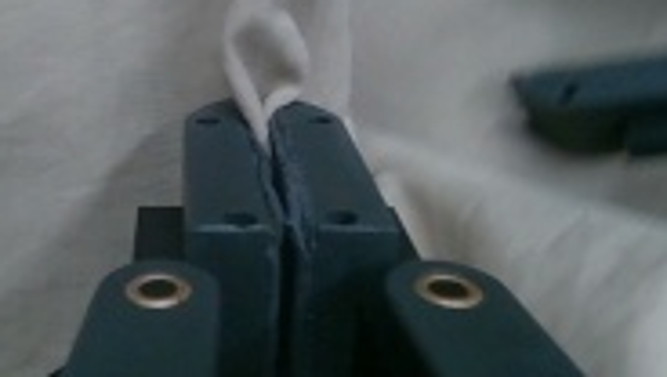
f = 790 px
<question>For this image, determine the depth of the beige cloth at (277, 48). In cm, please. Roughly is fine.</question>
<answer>Roughly 12 centimetres from the viewpoint.</answer>
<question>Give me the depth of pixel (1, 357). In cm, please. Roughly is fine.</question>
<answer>It's about 11 centimetres away.</answer>
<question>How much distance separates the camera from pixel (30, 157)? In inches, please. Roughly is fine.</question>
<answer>About 5 inches.</answer>
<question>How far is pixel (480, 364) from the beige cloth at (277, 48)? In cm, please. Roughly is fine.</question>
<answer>Around 7 centimetres.</answer>
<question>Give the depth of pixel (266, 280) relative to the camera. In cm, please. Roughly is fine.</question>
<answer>Maybe 8 centimetres.</answer>
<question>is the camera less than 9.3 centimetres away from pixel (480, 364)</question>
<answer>Yes</answer>
